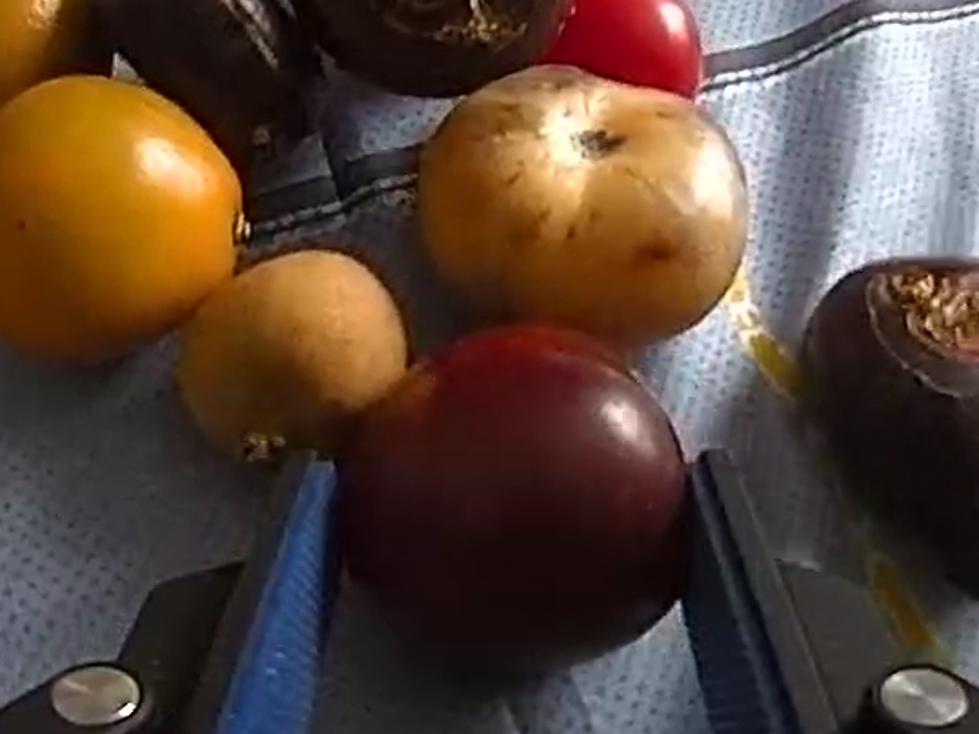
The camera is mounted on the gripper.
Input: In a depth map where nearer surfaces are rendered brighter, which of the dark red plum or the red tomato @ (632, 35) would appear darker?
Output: The red tomato.
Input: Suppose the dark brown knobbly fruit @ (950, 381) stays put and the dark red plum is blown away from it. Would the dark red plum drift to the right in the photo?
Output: No.
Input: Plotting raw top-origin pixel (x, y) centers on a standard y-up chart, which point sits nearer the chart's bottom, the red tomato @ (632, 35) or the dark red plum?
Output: The red tomato.
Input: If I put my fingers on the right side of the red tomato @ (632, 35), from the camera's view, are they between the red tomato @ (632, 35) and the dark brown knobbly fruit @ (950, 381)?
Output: Yes.
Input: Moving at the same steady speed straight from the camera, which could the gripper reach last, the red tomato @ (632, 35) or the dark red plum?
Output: The red tomato.
